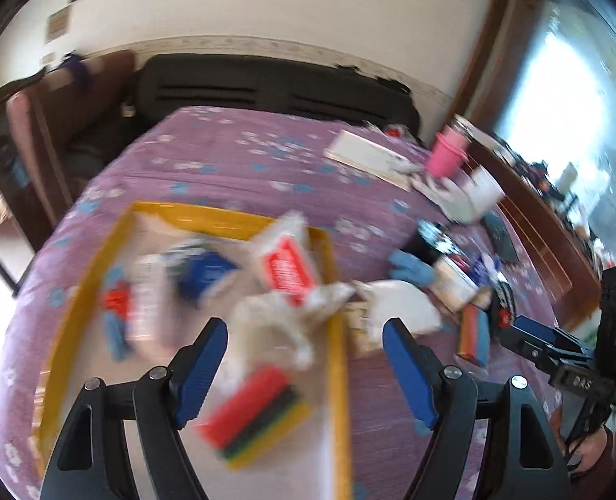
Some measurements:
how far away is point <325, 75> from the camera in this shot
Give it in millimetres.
1238 millimetres from the camera.

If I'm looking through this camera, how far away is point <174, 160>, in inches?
Close to 15 inches.

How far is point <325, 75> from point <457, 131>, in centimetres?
It's about 108 centimetres.

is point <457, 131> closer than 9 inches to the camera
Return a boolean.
False

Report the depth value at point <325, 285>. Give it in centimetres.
Estimated at 23 centimetres.

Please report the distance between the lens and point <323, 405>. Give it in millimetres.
The camera is 171 millimetres from point <323, 405>.

